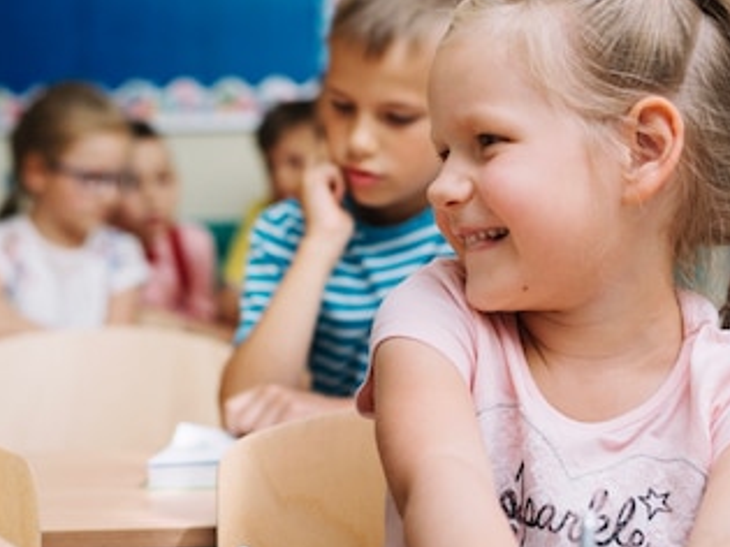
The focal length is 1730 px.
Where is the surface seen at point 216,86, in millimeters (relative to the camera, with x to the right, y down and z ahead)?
(-369, -465, 4358)

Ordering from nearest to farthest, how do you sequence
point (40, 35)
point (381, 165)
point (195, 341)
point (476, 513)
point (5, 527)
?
point (476, 513) < point (5, 527) < point (381, 165) < point (195, 341) < point (40, 35)

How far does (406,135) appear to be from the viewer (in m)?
2.05

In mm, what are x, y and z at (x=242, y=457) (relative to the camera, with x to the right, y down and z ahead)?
(-109, 163, 1538)

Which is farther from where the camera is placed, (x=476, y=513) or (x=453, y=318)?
(x=453, y=318)

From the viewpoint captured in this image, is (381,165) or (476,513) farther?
(381,165)

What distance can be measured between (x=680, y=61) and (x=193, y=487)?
0.79 m

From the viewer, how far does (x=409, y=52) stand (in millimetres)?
2010

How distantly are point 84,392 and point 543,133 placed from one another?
140 centimetres

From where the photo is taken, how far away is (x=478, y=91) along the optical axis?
122cm

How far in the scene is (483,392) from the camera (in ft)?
4.12

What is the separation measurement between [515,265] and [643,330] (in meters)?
0.13

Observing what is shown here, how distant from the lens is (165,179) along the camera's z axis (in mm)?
4300

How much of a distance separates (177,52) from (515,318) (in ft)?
10.3

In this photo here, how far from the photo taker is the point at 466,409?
1172 millimetres

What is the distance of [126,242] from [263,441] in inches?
103

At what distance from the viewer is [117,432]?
2492mm

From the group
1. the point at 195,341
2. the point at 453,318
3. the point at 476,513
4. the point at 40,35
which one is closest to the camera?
the point at 476,513

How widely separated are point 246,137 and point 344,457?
2877 millimetres

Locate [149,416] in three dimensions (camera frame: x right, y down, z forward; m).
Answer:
(-0.31, 0.21, 2.51)

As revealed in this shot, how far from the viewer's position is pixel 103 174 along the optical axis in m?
3.99

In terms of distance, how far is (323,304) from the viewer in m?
2.29

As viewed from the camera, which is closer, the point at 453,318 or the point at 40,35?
the point at 453,318
